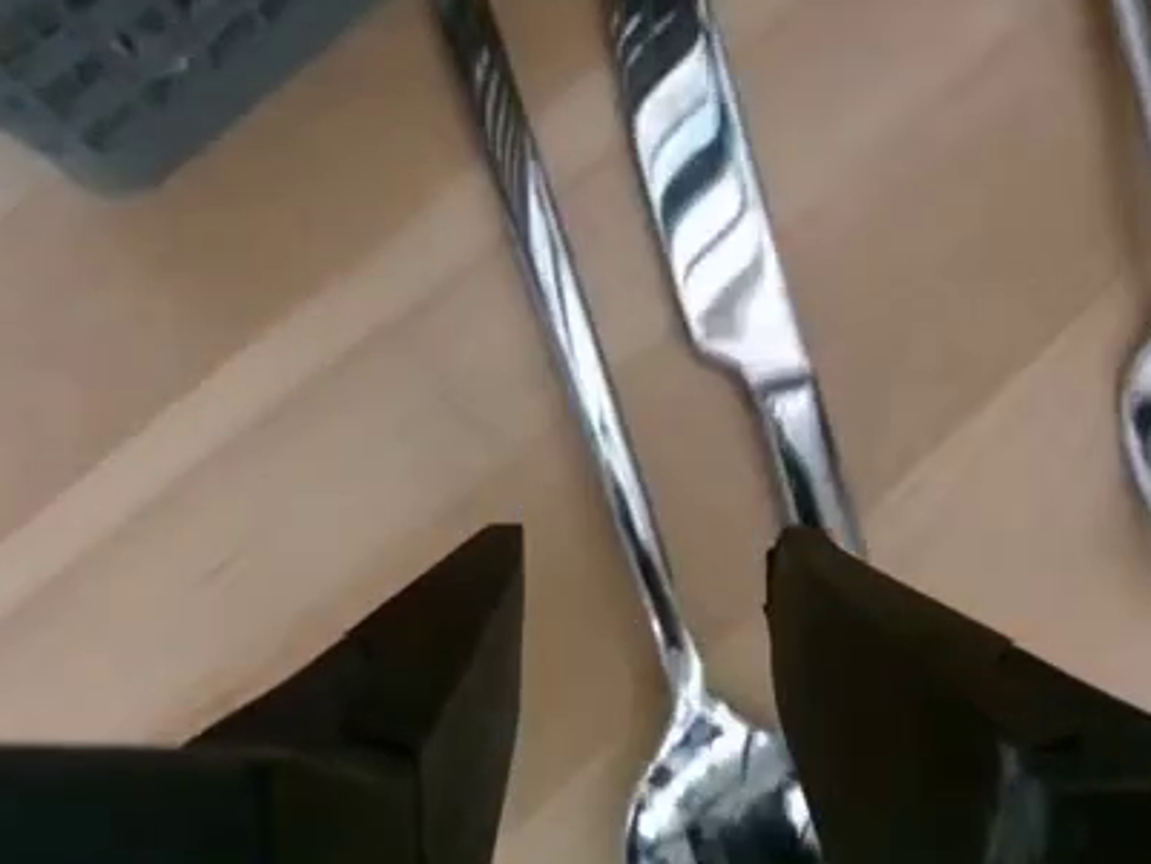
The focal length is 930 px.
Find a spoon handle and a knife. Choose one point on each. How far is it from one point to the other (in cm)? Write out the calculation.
Spoon handle: at (460, 4), depth ~ 17.4 cm
Knife: at (684, 124), depth ~ 17.4 cm
Offset in the image plane ~ 4.8 cm
Depth offset = 17.4 - 17.4 = 0.0 cm
Distance = sqrt(offset in the image plane**2 + depth offset**2) = sqrt(4.8**2 + 0.0**2) = 4.8 cm
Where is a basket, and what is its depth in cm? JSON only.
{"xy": [104, 10], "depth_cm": 12.0}
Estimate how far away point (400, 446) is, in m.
0.165
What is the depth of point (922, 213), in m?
0.176
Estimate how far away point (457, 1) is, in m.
0.174
